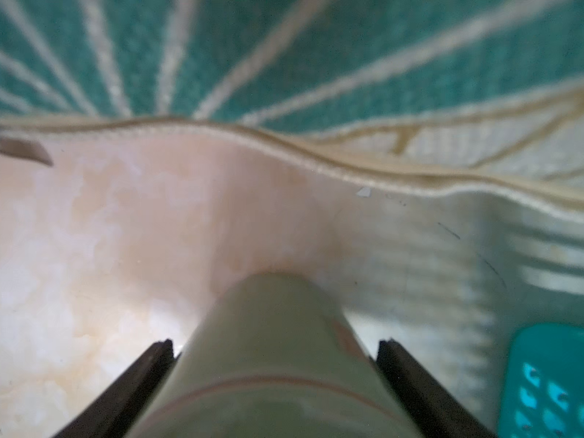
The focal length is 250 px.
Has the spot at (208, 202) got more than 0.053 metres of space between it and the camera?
Yes
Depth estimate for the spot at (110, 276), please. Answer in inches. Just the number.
4.9
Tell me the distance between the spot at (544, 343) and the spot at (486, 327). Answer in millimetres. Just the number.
21
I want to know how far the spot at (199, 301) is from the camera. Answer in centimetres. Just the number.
12.8
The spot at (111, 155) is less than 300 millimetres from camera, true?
Yes
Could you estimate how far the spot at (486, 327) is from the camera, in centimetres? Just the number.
13.8
